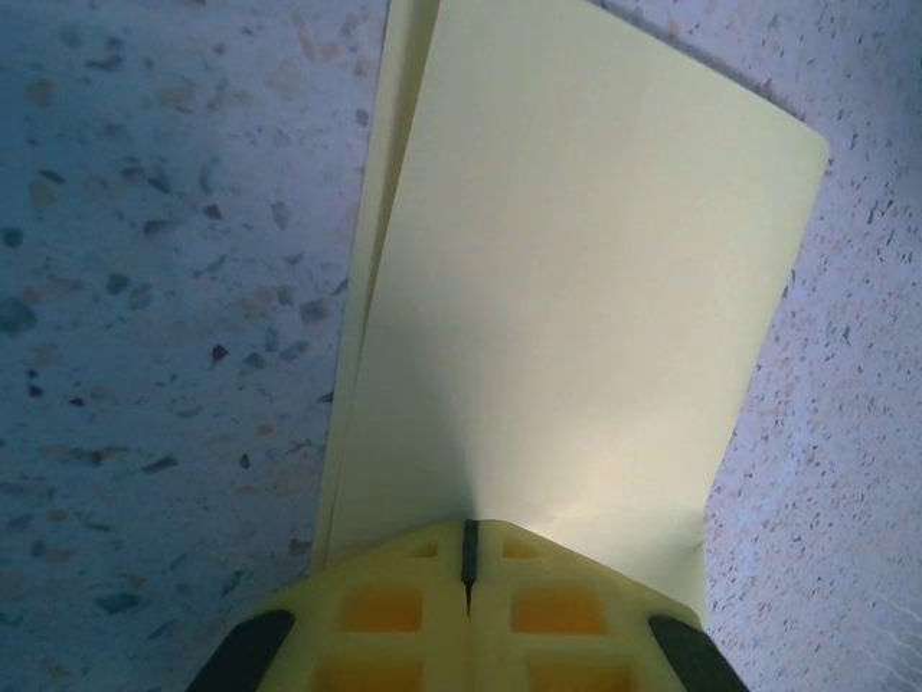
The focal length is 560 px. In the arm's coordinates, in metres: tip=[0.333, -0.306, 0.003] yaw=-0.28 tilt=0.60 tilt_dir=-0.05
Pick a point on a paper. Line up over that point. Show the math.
Paper: at (576, 290)
Going straight down, the gripper lands at: (464, 547)
Error right in the image ≈ 0.023 m
Error up in the image ≈ 0.041 m
Image right, in the arm's axes = (cos(yaw), sin(yaw)) = (cos(-0.28), sin(-0.28)) = (0.961, -0.276)
Image up, in the arm's axes = (-sin(yaw), cos(yaw)) = (0.276, 0.961)
Move = error right · image right + error up · image up = 0.023 · (0.961, -0.276) + 0.041 · (0.276, 0.961) = (0.033, 0.033) m
Target = tip + move = (0.333, -0.306) + (0.033, 0.033) = (0.366, -0.273) m
Distance to move = √(0.033² + 0.033²) = 0.047 m
Lined up to begin with (within 0.02 m)? 0.047 ≥ 0.02, so no
